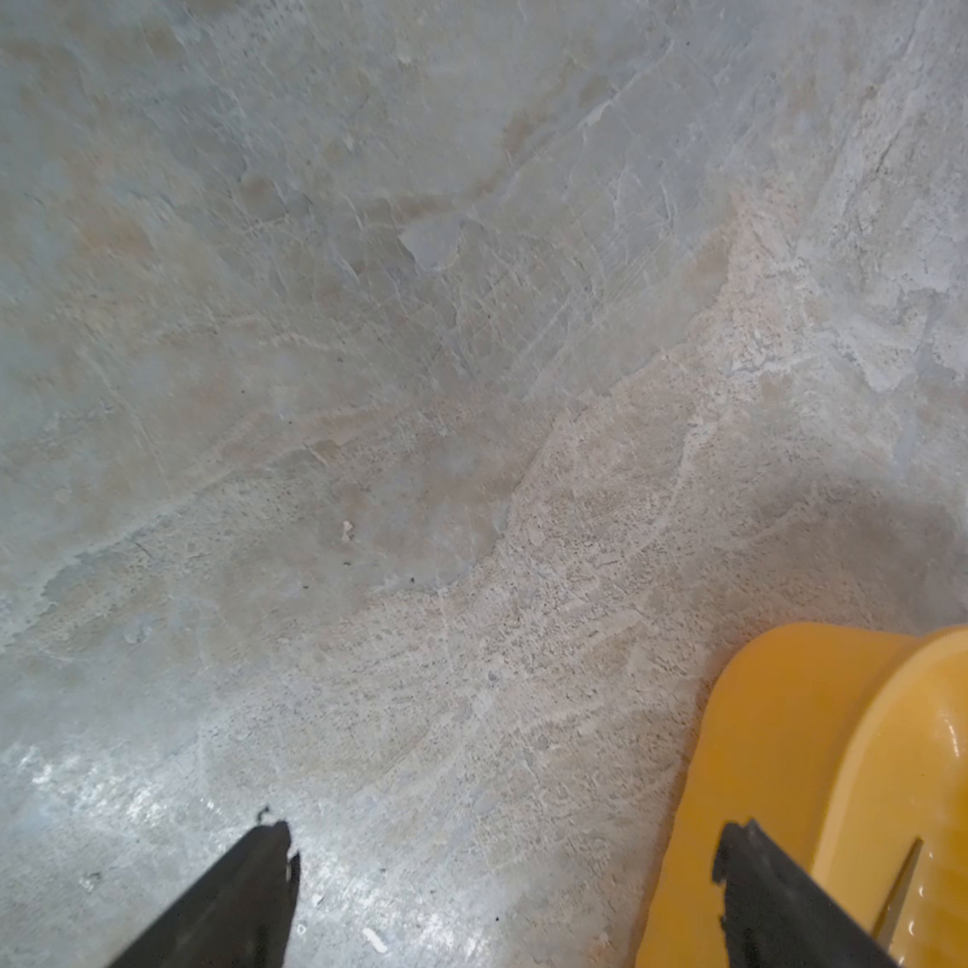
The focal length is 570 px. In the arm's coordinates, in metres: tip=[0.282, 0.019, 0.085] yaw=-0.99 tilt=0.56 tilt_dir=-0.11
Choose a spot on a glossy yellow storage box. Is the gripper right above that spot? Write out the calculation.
Glossy yellow storage box: at (961, 740)
Where the gripper would land: (416, 697)
Offset right in the image ~ 0.222 m
Offset up in the image ~ -0.041 m
Image right, in the arm's axes = (cos(yaw), sin(yaw)) = (cos(-0.99), sin(-0.99)) = (0.549, -0.836)
Image up, in the arm's axes = (-sin(yaw), cos(yaw)) = (0.836, 0.549)
Move = offset right * image right + offset up * image up = 0.222 * (0.549, -0.836) + (-0.041) * (0.836, 0.549) = (0.088, -0.208) m
Target = tip + move = (0.282, 0.019) + (0.088, -0.208) = (0.370, -0.189) m
Distance to move = sqrt(0.088**2 + (-0.208)**2) = 0.226 m
Lined up (within 0.02 m)? 0.226 >= 0.02, so no
